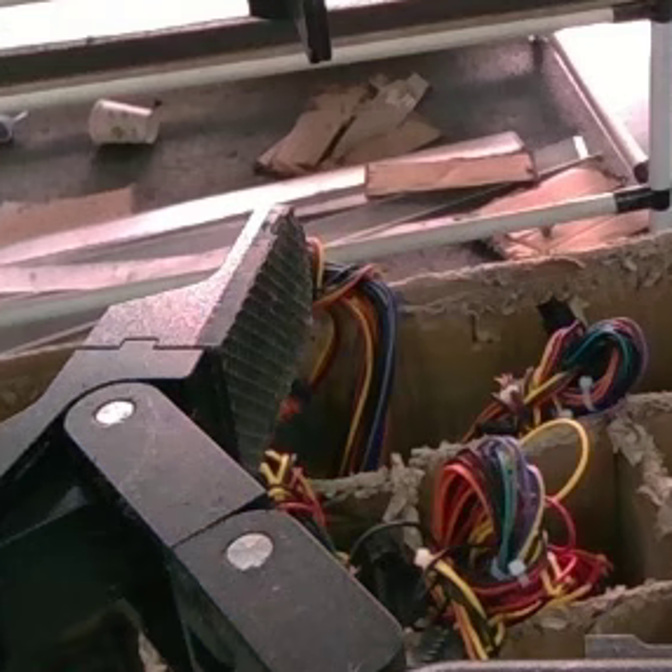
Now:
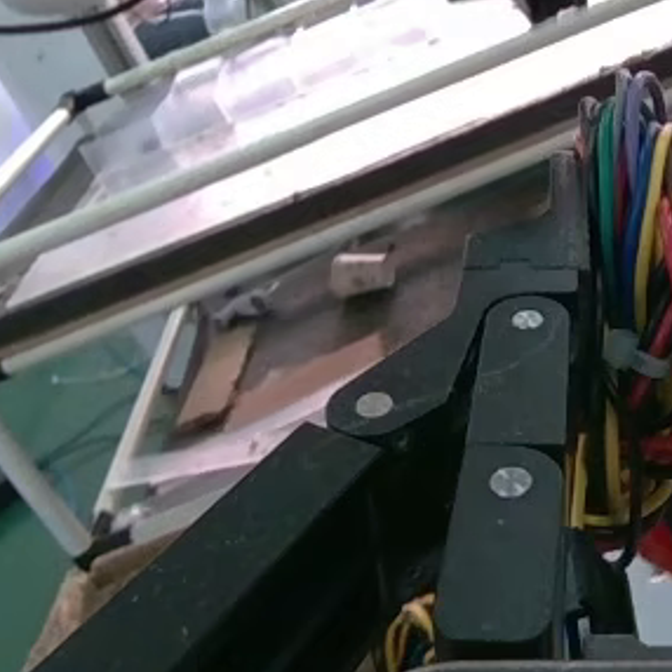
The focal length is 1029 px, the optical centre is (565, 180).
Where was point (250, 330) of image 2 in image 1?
out of view
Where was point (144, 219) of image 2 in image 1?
out of view
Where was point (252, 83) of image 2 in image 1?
out of view
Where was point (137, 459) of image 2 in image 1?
out of view
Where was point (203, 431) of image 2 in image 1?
out of view
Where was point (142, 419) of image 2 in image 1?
out of view
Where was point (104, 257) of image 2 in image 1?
out of view
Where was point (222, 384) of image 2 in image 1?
out of view
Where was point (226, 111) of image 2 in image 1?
out of view
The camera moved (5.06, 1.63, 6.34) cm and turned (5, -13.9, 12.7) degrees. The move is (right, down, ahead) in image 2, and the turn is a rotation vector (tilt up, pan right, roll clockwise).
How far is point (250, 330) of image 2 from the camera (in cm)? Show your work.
Match in image 1: out of view, so can't triangulate
Depth ≈ 170.7 cm
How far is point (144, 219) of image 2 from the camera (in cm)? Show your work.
Match in image 1: out of view, so can't triangulate
Depth ≈ 115.2 cm
